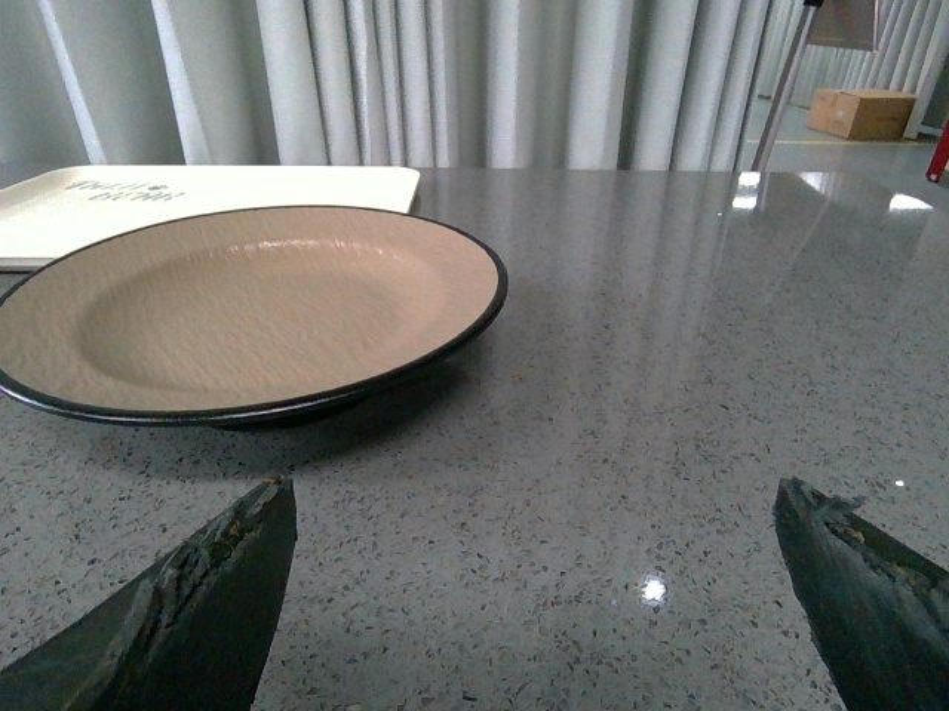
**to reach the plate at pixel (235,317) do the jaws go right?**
no

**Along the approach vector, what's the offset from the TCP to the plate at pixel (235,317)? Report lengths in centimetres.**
19.8 cm

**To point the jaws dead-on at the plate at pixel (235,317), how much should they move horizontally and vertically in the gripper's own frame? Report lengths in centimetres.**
left: 13.2 cm, then down: 6.2 cm

